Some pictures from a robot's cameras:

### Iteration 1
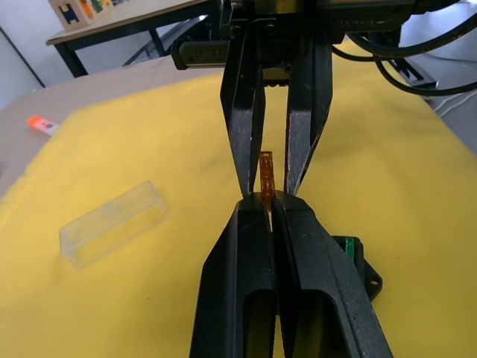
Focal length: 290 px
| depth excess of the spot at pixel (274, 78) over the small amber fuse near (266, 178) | 4.6 cm |
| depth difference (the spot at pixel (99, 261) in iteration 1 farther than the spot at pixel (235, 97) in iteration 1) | 13.1 cm |
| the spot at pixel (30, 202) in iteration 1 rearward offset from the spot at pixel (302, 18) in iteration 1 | 22.6 cm |

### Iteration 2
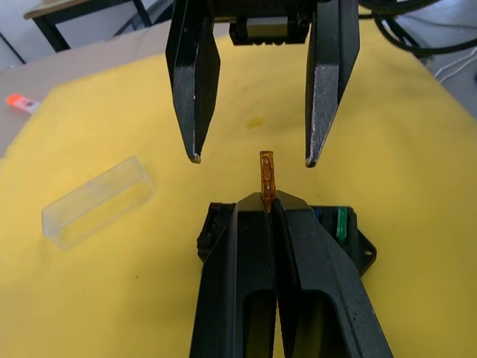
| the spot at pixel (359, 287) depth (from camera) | 6.1 cm |

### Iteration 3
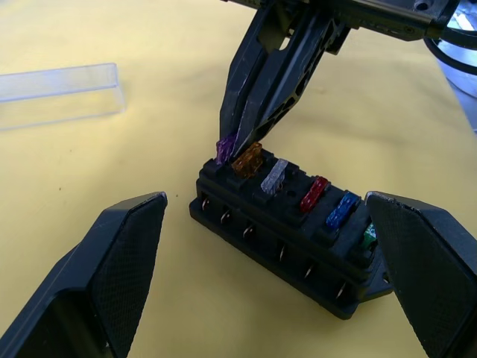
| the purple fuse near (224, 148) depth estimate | 14.3 cm |
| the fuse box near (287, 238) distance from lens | 12.8 cm |
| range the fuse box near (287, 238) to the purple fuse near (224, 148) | 5.1 cm |
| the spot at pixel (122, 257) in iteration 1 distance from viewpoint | 24.8 cm |
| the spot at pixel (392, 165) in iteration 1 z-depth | 24.5 cm |
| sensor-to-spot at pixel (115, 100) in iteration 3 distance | 22.8 cm |
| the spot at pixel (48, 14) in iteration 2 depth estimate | 105.8 cm |
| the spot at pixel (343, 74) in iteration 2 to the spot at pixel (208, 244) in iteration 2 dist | 11.8 cm |
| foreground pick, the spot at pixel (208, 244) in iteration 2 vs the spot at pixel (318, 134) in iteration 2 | The spot at pixel (318, 134) in iteration 2 |
